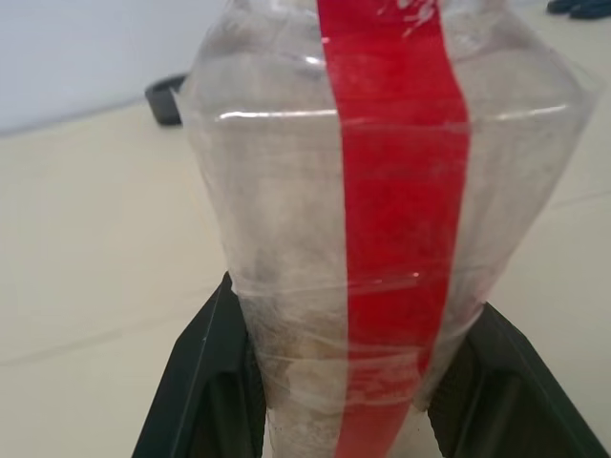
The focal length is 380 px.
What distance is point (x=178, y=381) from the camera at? Approx. 5.8 cm
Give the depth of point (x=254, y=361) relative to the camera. Approx. 6.5 cm
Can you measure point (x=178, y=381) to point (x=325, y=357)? Approx. 2.3 cm
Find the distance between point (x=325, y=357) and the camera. Approx. 6.1 cm
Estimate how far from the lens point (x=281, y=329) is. Approx. 6.3 cm
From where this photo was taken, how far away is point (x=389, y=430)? Approx. 7.0 cm
